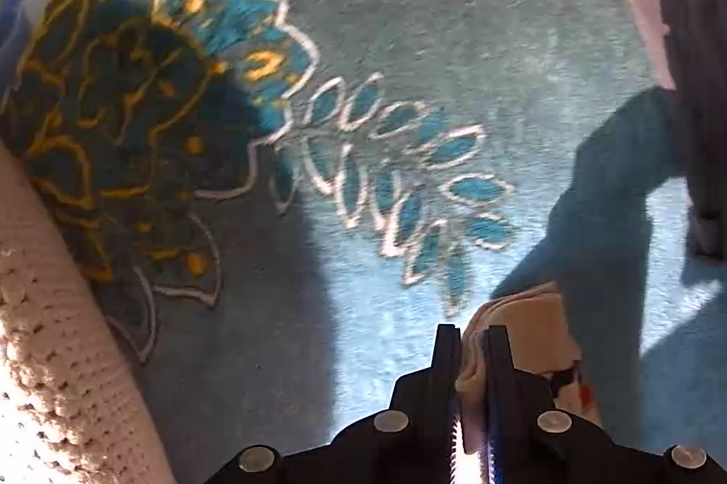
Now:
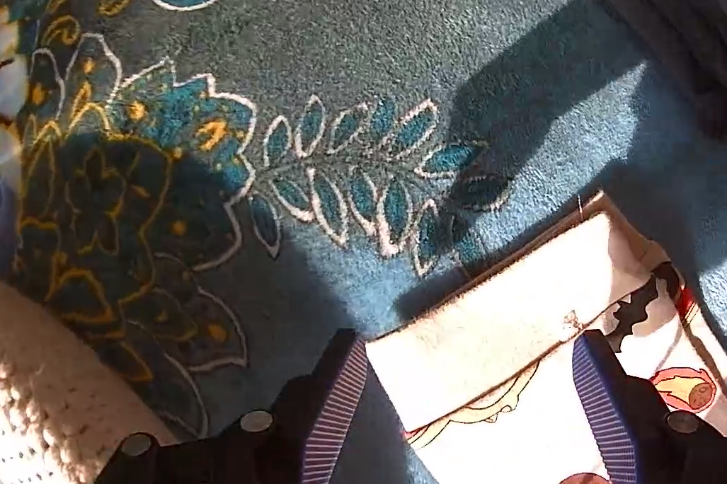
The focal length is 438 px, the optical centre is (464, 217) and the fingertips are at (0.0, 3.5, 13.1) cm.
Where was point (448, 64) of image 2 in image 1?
[509, 100]
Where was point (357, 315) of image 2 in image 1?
[336, 297]
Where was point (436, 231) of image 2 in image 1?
[436, 249]
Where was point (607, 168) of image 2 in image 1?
[600, 250]
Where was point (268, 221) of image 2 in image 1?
[286, 178]
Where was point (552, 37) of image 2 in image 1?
[606, 114]
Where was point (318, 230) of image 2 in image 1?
[331, 206]
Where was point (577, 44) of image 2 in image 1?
[623, 130]
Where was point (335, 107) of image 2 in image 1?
[393, 94]
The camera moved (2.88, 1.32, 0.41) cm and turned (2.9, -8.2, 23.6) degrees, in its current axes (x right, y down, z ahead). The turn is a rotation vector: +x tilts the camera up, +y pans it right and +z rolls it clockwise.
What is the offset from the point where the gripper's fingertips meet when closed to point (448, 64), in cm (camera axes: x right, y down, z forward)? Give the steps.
In image 1: (509, 100)
Lens distortion: small
With the camera's turn undone = (509, 100) rotated by (-2.9, 8.2, -23.6) degrees = (524, 100)
Shift in x = 524 − 448 = 76 px
Pixels from centre = 524 − 464 = 60 px
Depth = (focal length × move right − pixels from centre × move ahead) ÷ shift = (438 × 2.88 − 60 × 0.41) ÷ 76 = (1261.44 − 24.6) ÷ 76 = 1236.84 ÷ 76 = 16.3 cm
Right of the camera ≈ -0.6 cm
Down from the camera ≈ -5.9 cm
Offset = (right, down, depth) − fingertips = (-0.6, -5.9, 16.3) − (0.0, 3.5, 13.1) = (-0.6, -9.4, 3.2) cm
Between the fingers? no
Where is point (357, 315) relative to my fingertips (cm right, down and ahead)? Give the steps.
In image 1: (336, 297)
Lens distortion: small
With the camera's turn undone = (336, 297) rotated by (-2.9, 8.2, -23.6) degrees = (445, 349)
Shift in x = 445 − 357 = 88 px
Pixels from centre = 445 − 464 = -19 px
Depth = (focal length × move right − pixels from centre × move ahead) ÷ shift = (438 × 2.88 − (-19) × 0.41) ÷ 88 = (1261.44 − (-7.79)) ÷ 88 = 1269.23 ÷ 88 = 14.4 cm
Right of the camera ≈ -3.7 cm
Down from the camera ≈ 3.3 cm
Offset = (right, down, depth) − fingertips = (-3.7, 3.3, 14.4) − (0.0, 3.5, 13.1) = (-3.7, -0.2, 1.3) cm
Between the fingers? maybe
